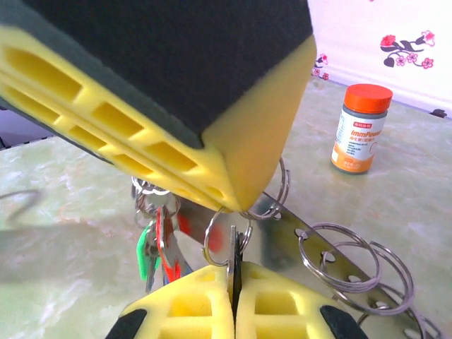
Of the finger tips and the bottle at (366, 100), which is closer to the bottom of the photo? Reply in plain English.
The finger tips are closer to the bottom edge than the bottle at (366, 100).
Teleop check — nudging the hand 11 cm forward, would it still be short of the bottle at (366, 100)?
Yes
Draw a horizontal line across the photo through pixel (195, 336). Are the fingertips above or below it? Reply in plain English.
In the photo, the fingertips are above pixel (195, 336).
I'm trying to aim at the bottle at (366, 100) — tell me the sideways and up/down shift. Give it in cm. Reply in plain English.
Jog 15.7 cm to the right and 1.3 cm up.
